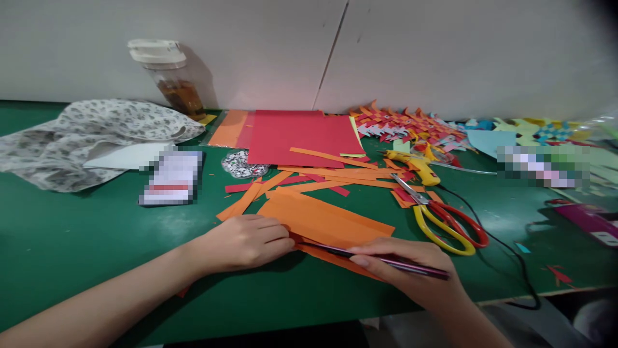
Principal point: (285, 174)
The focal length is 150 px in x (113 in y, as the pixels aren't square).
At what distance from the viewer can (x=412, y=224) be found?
0.260 metres

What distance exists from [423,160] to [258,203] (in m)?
0.395

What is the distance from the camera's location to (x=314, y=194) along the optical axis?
0.924 ft

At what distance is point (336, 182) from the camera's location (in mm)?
306

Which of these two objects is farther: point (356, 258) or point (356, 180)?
point (356, 180)

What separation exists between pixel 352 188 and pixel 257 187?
18.8 cm

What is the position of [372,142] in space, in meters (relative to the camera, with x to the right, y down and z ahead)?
(0.242, -0.119, 0.419)

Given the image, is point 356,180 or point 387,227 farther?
point 356,180

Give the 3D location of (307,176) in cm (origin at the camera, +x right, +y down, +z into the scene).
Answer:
(4.6, 0.3, 31.1)

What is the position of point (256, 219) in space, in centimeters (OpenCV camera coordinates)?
(-3.6, 7.3, 18.6)

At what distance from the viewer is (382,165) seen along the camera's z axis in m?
0.356

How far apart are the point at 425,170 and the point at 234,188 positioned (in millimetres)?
412

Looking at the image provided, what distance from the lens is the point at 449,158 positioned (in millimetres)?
399

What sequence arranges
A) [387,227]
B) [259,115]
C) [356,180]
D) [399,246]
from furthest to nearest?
1. [259,115]
2. [356,180]
3. [387,227]
4. [399,246]

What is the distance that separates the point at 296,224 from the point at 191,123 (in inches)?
14.21

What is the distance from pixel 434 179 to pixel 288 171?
12.15 inches

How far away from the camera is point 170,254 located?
0.550ft

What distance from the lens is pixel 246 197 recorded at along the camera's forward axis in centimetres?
26.7

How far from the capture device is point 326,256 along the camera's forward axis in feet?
0.659

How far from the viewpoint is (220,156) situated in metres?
0.323

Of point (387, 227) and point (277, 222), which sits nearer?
point (277, 222)

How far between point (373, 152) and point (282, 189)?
27.8 cm

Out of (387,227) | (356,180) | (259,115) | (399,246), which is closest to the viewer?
(399,246)
